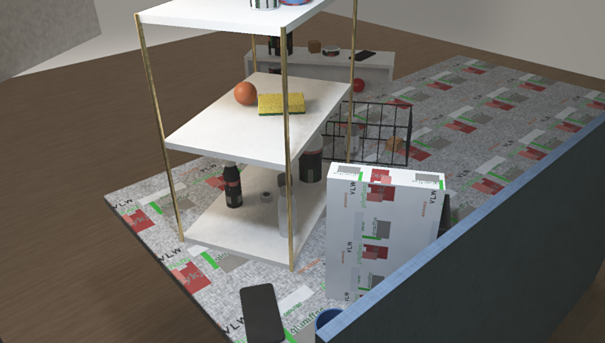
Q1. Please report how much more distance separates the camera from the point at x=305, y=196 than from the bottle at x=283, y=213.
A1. 7.2 inches.

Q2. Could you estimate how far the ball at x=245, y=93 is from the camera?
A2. 42.2 inches.

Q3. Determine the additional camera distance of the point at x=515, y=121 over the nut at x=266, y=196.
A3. 16.8 inches.

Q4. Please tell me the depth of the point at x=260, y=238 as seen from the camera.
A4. 42.8 inches.

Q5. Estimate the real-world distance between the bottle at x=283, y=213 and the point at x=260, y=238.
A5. 3.7 inches.

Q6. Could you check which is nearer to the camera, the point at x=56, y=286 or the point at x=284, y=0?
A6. The point at x=284, y=0.

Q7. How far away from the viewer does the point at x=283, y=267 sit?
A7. 40.2 inches.

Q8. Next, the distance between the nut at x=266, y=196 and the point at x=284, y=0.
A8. 20.8 inches.

